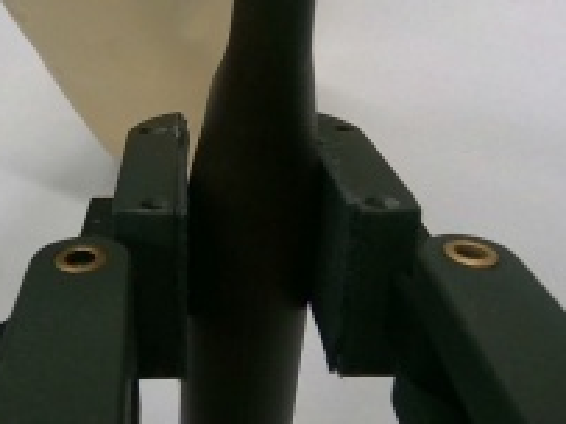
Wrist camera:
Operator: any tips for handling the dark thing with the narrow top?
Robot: grip the wider part, keep it upright
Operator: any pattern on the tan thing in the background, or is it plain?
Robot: plain, no visible pattern
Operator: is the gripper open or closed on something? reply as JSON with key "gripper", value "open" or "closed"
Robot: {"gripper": "closed"}
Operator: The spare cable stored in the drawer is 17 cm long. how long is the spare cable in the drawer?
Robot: 17 cm
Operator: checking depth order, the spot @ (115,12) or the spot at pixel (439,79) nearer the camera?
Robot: spot @ (115,12)
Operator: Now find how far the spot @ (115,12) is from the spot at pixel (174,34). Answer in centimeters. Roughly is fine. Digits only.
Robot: 2
